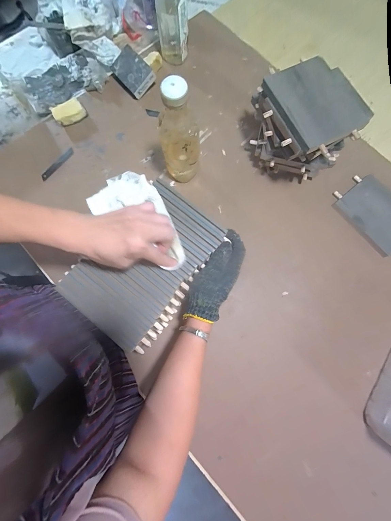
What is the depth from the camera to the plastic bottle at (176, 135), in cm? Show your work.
Edges: (175, 75), (182, 182)
True size across the line of sight ≈ 19.9 cm
Apparent size = √((182 - 175)² + (182 - 75)²) = 107 px
Focal length ≈ 220 px
Depth = focal length × true size / apparent size = 220 × 19.9 / 107 = 40.9 cm
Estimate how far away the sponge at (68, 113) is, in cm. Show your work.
Edges: (54, 119), (83, 106)
True size across the line of sight ≈ 7.3 cm
Apparent size = √((83 - 54)² + (119 - 106)²) = 32 px
Depth = focal length × true size / apparent size = 220 × 7.3 / 32 = 50.2 cm
